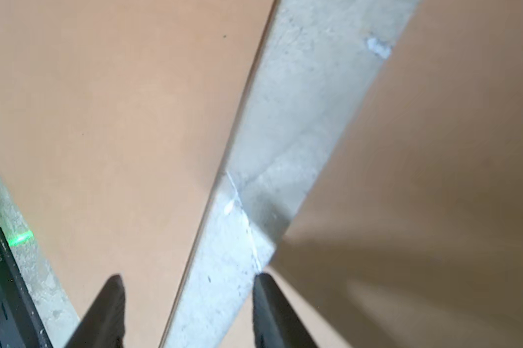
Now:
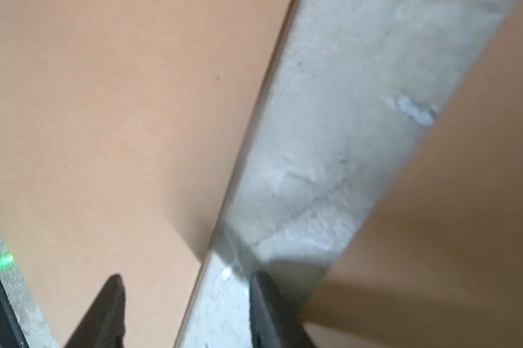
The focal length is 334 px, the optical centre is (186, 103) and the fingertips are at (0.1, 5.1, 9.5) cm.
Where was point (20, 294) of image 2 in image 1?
[32, 265]
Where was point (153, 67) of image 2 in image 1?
[169, 33]
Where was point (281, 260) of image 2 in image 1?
[274, 189]
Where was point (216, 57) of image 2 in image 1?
[224, 19]
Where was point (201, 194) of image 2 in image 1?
[210, 137]
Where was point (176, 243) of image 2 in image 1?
[184, 187]
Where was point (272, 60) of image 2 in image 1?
[269, 18]
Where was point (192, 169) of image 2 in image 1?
[201, 119]
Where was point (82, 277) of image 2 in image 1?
[97, 233]
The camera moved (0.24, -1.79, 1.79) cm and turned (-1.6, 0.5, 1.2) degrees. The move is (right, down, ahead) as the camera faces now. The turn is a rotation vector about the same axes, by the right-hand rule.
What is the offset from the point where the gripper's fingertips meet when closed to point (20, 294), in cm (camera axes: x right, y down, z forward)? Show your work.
Match in image 1: (32, 265)
Lens distortion: small
Without the rotation = (32, 265) rotated by (1.6, -0.5, -1.2) degrees = (34, 257)
Shift in y = 257 - 294 = -37 px
Pixels from centre = 257 - 103 = 154 px
Depth = (focal length * move down - pixels from centre * move ahead) / shift = (334 * (-1.79) - 154 * 1.79) / (-37) = (-597.86 - 275.66) / (-37) = -873.52 / (-37) = 23.6 cm
Right of the camera ~ -11.7 cm
Down from the camera ~ 12.6 cm
Offset = (right, down, depth) - fingertips = (-11.7, 12.6, 23.6) - (0.1, 5.1, 9.5) = (-11.8, 7.5, 14.1) cm
Between the fingers? no
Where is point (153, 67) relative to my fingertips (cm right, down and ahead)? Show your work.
Match in image 1: (169, 33)
Lens distortion: small
Without the rotation = (169, 33) rotated by (1.6, -0.5, -1.2) degrees = (164, 24)
Shift in y = 24 - 67 = -43 px
Pixels from centre = 24 - 103 = -79 px
Depth = (focal length * move down - pixels from centre * move ahead) / shift = (334 * (-1.79) - (-79) * 1.79) / (-43) = (-597.86 - (-141.41)) / (-43) = -456.45 / (-43) = 10.6 cm
Right of the camera = (x - centre x) * depth / focal length = (153 - 186) * 10.6 / 334 = -1.0 cm
Down from the camera = (y - centre y) * depth / focal length = (67 - 103) * 10.6 / 334 = -1.1 cm
Offset = (right, down, depth) - fingertips = (-1.0, -1.1, 10.6) - (0.1, 5.1, 9.5) = (-1.1, -6.2, 1.1) cm
Between the fingers? no
